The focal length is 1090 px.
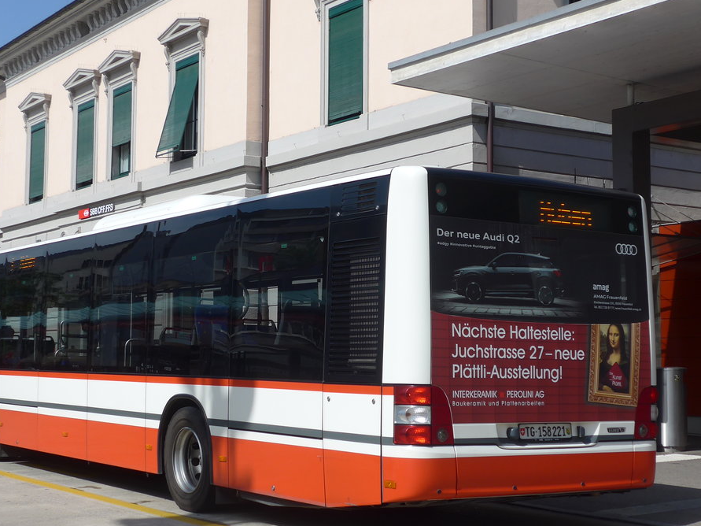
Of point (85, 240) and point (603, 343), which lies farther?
point (85, 240)

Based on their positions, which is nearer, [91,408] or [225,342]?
[225,342]

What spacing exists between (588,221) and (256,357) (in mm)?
3007

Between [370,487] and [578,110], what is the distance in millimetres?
10728

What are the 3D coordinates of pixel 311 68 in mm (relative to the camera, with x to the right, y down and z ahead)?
(-756, -3732, 20918)

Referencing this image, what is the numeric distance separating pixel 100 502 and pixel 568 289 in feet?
17.0

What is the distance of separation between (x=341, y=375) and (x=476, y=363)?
3.36 feet

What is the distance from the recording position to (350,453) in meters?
8.17

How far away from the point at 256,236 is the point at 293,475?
211 centimetres

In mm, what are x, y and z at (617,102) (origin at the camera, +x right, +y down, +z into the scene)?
(4042, -2426, 16653)

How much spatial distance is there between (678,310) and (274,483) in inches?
449

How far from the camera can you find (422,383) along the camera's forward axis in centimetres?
781

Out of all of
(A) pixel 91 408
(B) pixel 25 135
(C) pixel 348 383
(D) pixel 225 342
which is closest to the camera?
(C) pixel 348 383

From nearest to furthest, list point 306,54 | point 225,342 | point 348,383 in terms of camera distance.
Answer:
point 348,383, point 225,342, point 306,54

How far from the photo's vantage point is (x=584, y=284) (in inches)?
349

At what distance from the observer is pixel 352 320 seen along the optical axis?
325 inches

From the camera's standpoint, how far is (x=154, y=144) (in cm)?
2518

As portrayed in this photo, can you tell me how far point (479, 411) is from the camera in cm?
810

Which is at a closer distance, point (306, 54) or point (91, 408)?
point (91, 408)

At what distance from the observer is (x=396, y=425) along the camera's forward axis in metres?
7.82

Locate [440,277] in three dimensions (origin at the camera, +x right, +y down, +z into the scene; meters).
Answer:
(0.66, 0.11, 8.03)

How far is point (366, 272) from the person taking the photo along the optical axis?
822cm

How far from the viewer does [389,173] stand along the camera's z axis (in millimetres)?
8203
